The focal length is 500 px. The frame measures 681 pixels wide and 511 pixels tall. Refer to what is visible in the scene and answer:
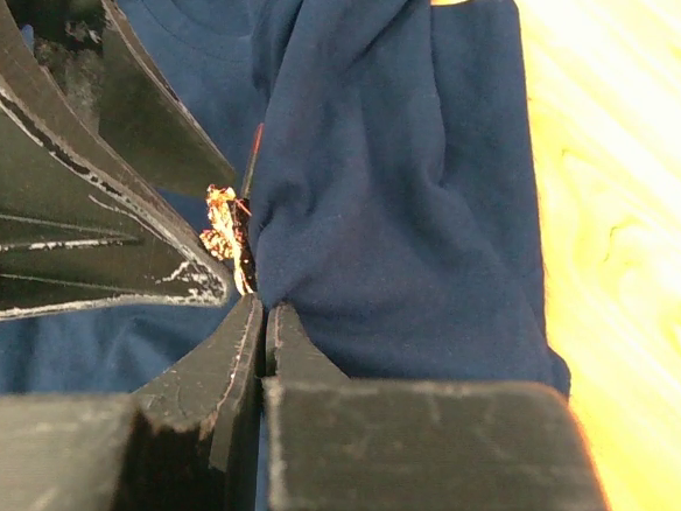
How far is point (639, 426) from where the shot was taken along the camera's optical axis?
213 millimetres

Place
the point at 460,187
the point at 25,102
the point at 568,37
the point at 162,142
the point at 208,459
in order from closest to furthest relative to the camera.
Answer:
the point at 208,459, the point at 25,102, the point at 162,142, the point at 460,187, the point at 568,37

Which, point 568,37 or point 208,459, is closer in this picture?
point 208,459

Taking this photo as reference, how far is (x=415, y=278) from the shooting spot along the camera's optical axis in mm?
207

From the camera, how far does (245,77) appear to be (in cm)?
26.1

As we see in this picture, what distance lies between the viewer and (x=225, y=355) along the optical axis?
95 mm

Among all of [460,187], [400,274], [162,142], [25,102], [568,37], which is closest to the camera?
[25,102]

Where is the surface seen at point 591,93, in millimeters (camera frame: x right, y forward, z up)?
(117, 246, 76)

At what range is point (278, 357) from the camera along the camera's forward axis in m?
0.095

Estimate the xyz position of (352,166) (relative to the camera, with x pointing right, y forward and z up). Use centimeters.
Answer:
(0.5, 21.2, 3.8)

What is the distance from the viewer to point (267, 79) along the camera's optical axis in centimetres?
25.4

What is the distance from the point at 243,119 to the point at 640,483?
23.7 cm

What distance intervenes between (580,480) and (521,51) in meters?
0.246

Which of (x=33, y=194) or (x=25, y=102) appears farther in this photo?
(x=33, y=194)

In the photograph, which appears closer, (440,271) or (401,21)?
(440,271)

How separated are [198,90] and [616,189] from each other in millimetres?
213

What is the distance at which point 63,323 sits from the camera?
253mm

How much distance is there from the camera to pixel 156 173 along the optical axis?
7.50 inches

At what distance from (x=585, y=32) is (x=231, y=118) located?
180 millimetres

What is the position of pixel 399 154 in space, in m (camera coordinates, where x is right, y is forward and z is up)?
(0.026, 0.227, 0.045)

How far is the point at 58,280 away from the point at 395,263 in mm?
125

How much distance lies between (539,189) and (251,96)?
0.489 feet

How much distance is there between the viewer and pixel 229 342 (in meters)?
0.102
